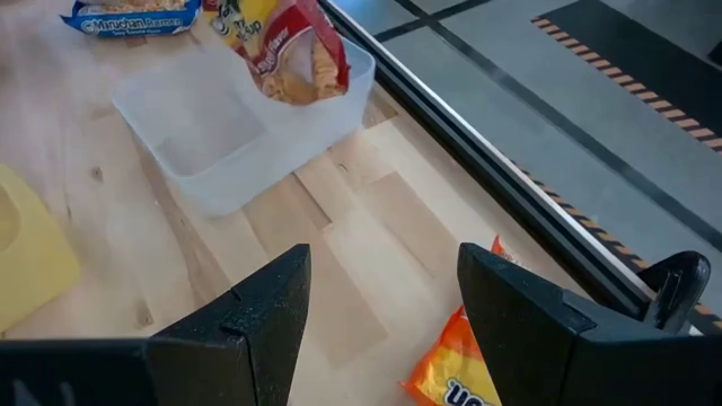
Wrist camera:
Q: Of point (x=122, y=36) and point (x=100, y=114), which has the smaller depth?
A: point (x=100, y=114)
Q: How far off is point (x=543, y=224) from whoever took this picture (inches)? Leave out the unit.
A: 11.1
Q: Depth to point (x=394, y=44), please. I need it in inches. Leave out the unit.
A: 69.7
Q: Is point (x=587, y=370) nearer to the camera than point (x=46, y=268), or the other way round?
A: point (x=587, y=370)
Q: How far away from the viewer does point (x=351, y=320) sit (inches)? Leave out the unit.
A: 10.0
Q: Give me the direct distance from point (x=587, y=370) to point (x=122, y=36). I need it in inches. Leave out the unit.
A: 21.0
